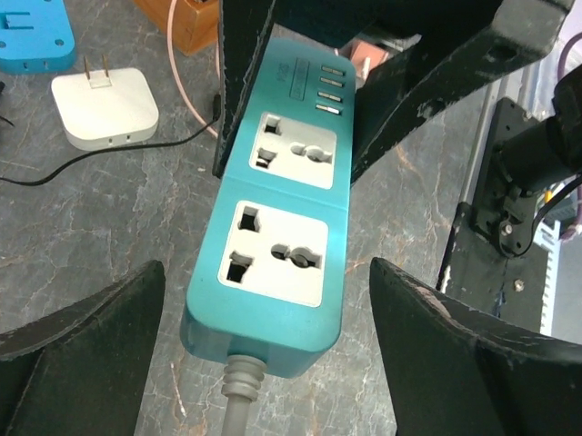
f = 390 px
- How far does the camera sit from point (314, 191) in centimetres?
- 14.9 cm
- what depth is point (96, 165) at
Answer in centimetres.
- 26.8 cm
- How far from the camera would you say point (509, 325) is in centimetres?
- 9.0 cm
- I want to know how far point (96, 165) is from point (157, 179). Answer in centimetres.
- 4.2 cm
